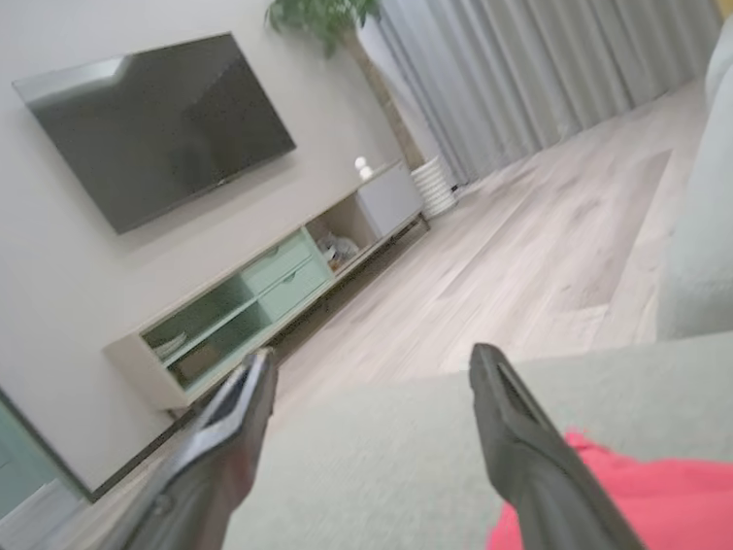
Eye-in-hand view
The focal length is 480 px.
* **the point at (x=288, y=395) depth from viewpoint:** 1.76 m
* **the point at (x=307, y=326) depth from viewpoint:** 2.60 m
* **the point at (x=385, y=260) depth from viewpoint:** 3.02 m
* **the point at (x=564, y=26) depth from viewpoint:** 3.10 m
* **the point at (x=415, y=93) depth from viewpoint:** 3.86 m
